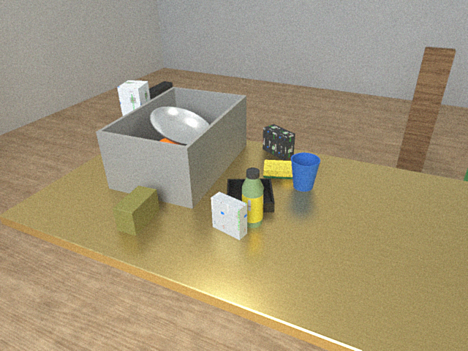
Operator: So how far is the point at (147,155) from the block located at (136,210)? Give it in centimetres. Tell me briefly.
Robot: 14.7 centimeters
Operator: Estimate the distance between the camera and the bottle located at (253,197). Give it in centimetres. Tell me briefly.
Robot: 81.2 centimeters.
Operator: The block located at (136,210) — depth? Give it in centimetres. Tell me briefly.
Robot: That's 82.0 centimeters.
